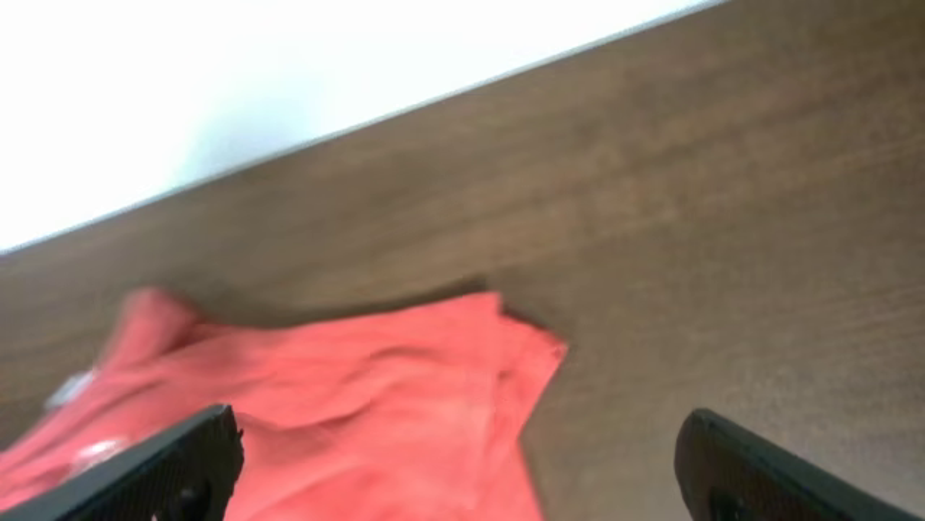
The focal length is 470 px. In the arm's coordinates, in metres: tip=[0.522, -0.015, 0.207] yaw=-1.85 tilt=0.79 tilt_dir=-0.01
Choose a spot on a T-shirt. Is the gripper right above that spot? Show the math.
T-shirt: at (362, 405)
Spot straight below the gripper: (548, 422)
Error right in the picture: about -0.124 m
Error up in the picture: about 0.009 m
Picture right, in the arm's axes = (cos(yaw), sin(yaw)) = (cos(-1.85), sin(-1.85)) = (-0.276, -0.961)
Picture up, in the arm's axes = (-sin(yaw), cos(yaw)) = (0.961, -0.276)
Move = error right * picture right + error up * picture up = -0.124 * (-0.276, -0.961) + 0.009 * (0.961, -0.276) = (0.043, 0.117) m
New position = tip + move = (0.522, -0.015) + (0.043, 0.117) = (0.565, 0.102) m
Length of the move = sqrt(0.043^2 + 0.117^2) = 0.125 m
Lined up (within 0.02 m)? 0.125 >= 0.02, so no
